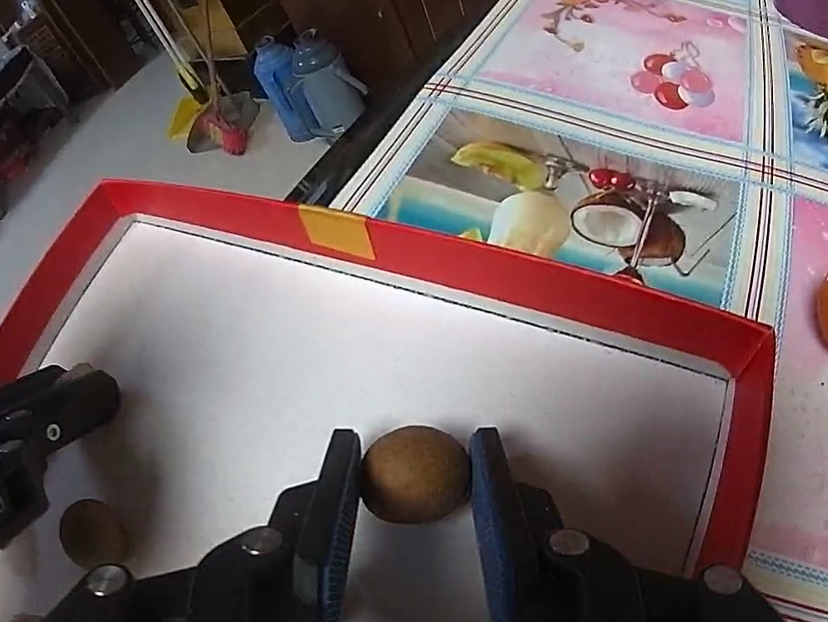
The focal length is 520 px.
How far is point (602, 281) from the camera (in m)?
0.114
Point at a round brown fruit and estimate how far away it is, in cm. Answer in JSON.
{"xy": [414, 469], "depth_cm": 10.9}
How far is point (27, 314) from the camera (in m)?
0.179
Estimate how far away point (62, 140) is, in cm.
269.0
